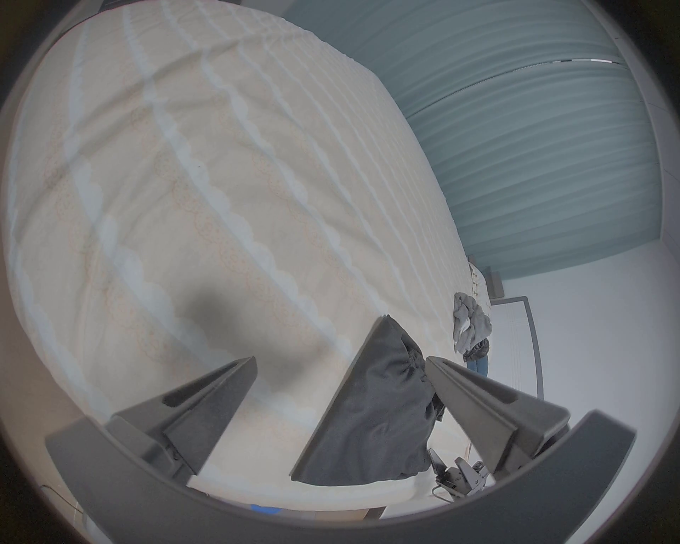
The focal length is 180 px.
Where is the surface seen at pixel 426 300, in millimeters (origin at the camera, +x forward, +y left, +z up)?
(378, -191, -59)

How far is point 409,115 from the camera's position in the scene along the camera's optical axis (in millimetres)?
1042

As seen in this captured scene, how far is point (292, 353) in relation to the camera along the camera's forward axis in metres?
0.141

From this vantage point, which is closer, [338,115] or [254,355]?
[254,355]

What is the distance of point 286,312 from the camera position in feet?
0.480

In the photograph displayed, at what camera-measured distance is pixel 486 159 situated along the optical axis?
980mm

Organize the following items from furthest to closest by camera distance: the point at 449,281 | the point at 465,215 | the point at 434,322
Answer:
the point at 465,215 > the point at 449,281 > the point at 434,322

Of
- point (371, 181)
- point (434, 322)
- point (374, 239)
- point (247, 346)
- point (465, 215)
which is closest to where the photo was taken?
point (247, 346)

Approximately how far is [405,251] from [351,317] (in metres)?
0.204

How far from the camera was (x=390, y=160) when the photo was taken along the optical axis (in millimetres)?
408

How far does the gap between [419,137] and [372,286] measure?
1.466 m

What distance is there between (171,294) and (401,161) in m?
0.593

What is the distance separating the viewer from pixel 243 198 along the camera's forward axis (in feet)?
0.444

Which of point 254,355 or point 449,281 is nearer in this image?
point 254,355

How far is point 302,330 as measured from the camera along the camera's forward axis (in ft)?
0.505

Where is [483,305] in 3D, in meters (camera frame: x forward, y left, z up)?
(0.997, -0.940, -0.213)

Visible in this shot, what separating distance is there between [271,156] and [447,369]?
0.219 m

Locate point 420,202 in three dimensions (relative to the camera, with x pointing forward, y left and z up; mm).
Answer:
(519, -253, 217)

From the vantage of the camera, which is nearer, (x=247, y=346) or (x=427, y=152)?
(x=247, y=346)

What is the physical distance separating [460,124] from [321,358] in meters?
1.615

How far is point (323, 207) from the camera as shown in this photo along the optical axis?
0.660 feet

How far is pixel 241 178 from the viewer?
13.5cm

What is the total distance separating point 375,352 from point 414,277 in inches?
8.30
